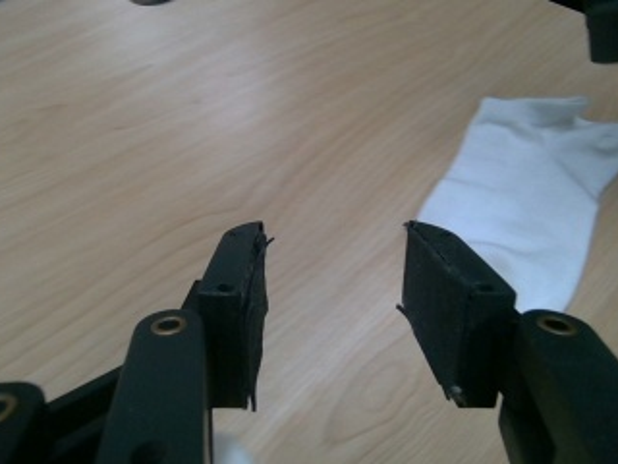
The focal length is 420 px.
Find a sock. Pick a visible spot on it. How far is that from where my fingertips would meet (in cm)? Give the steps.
Where the fingertips would meet: pixel (327, 260), depth ≈ 11.4 cm
Sock: pixel (539, 194), depth ≈ 23.2 cm
Ahead = object depth - fingertip depth = 23.2 - 11.4 = 11.8 cm
Right of the fingertips ≈ 12.9 cm
Down from the fingertips ≈ -2.9 cm
Total distance = √(ahead² + right² + down²) = √(11.8² + 12.9² + (-2.9)²) = 17.7 cm
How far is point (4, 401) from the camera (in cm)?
5.6
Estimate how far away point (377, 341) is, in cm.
18.9
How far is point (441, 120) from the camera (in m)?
0.276
